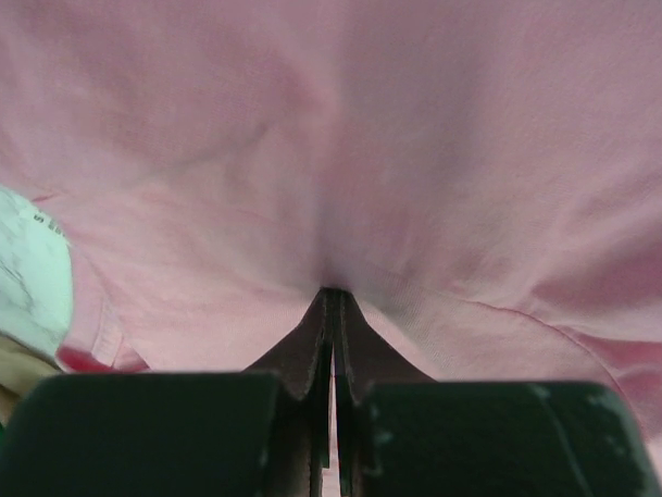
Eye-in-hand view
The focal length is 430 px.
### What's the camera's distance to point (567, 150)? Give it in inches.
Approx. 4.0in

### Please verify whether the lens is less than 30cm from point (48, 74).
Yep

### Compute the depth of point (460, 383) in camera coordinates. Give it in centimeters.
Approx. 3.4cm

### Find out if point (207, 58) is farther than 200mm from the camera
Nope

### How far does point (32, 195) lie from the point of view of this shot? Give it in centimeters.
Approx. 14.6cm

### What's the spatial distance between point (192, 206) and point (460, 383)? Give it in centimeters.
Approx. 11.9cm

